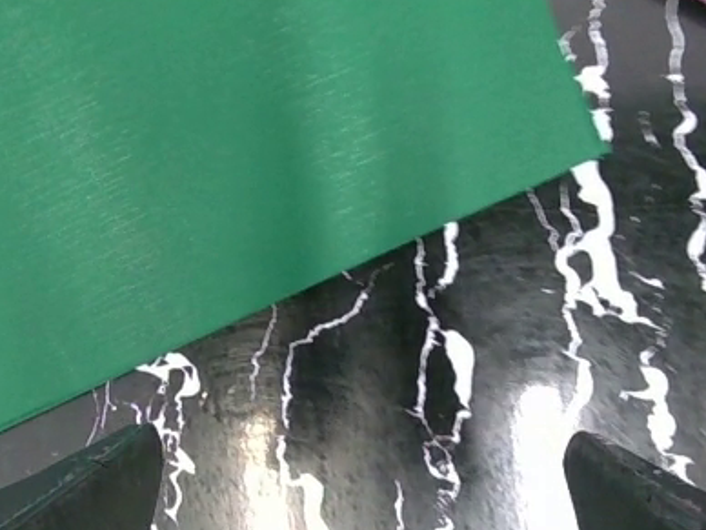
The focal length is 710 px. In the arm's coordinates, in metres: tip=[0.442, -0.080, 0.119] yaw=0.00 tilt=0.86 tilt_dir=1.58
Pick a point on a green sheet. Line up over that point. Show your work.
Green sheet: pixel (86, 137)
Where the gripper would land: (373, 410)
Error right in the picture ≈ -0.101 m
Error up in the picture ≈ 0.094 m
Picture right, in the arm's axes = (cos(yaw), sin(yaw)) = (cos(0.00), sin(0.00)) = (1.000, 0.000)
Picture up, in the arm's axes = (-sin(yaw), cos(yaw)) = (0.000, 1.000)
Move = error right · picture right + error up · picture up = -0.101 · (1.000, 0.000) + 0.094 · (0.000, 1.000) = (-0.101, 0.094) m
New position = tip + move = (0.442, -0.080) + (-0.101, 0.094) = (0.341, 0.014) m
Length of the move = √((-0.101)² + 0.094²) = 0.138 m
Already lined up (within 0.02 m)? 0.138 ≥ 0.02, so no
